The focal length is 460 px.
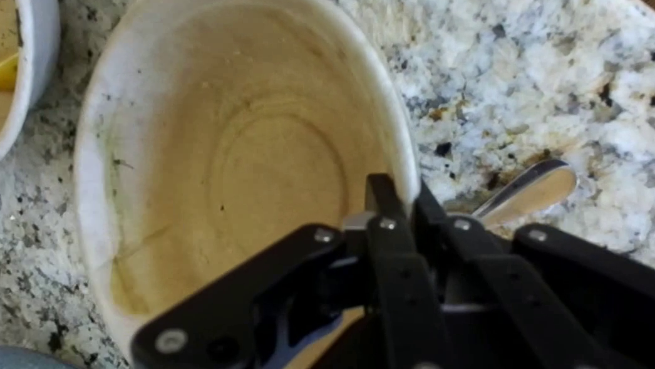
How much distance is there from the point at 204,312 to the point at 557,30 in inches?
7.47

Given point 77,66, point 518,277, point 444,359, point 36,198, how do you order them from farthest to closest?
point 36,198
point 77,66
point 518,277
point 444,359

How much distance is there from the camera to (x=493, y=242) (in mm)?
121

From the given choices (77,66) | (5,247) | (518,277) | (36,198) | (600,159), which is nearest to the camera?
(518,277)

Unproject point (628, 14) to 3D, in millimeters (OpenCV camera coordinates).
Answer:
(125, -71, 192)

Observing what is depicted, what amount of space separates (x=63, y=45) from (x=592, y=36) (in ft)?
0.977

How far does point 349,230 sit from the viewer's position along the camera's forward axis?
131 millimetres

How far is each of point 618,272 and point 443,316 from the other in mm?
49

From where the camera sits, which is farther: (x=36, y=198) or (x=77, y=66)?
(x=36, y=198)

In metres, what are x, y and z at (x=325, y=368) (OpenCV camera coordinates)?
(0.000, 0.032, 0.082)

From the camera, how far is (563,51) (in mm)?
203

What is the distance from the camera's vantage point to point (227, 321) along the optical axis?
0.090 m

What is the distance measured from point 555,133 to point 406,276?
15.2 cm

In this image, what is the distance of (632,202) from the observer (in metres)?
0.213

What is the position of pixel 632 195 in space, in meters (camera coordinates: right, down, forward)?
(0.138, 0.005, 0.212)

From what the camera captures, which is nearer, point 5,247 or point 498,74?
point 498,74

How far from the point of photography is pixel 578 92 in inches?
8.10

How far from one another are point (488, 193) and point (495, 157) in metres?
0.019

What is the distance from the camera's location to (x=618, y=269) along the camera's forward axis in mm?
109

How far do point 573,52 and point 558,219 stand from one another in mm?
78

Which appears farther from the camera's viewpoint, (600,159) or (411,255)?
(600,159)

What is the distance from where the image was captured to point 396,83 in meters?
0.229

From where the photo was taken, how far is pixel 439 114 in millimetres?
228
